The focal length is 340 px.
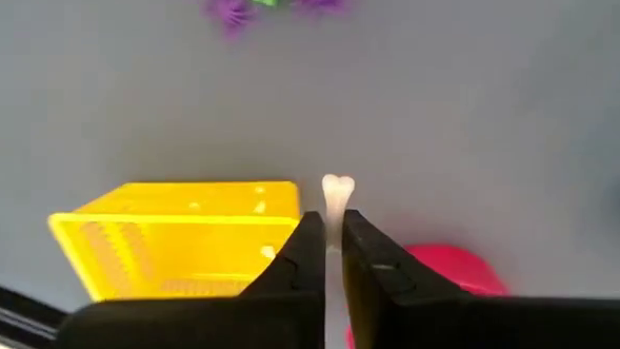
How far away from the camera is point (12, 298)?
12.92 inches

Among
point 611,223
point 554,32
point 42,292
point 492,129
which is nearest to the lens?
point 554,32

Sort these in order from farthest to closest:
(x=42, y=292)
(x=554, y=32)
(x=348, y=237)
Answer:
(x=42, y=292)
(x=554, y=32)
(x=348, y=237)

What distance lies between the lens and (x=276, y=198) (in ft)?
0.67

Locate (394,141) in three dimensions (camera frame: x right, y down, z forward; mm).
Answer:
(50, -19, 206)

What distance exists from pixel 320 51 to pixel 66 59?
0.508ft

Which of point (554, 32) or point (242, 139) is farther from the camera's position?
point (242, 139)

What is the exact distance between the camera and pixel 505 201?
21.7 cm

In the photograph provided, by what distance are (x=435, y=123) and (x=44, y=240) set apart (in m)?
0.32

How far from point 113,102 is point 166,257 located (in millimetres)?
129

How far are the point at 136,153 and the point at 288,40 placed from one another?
5.14 inches

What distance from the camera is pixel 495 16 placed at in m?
0.17

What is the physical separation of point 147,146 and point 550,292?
0.30m

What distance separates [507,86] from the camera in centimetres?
18.3

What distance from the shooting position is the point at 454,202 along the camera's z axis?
22.2 cm

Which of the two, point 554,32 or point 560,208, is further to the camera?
point 560,208

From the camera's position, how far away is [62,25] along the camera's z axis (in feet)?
0.64

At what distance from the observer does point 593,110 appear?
7.23 inches

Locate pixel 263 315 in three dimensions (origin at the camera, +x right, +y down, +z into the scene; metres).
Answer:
(-0.005, 0.014, 0.034)

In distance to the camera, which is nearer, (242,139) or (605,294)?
(242,139)

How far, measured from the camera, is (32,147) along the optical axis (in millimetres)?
239

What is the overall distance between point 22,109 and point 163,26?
0.12 meters

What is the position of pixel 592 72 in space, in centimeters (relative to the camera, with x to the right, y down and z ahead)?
(14.1, -5.1, 17.5)
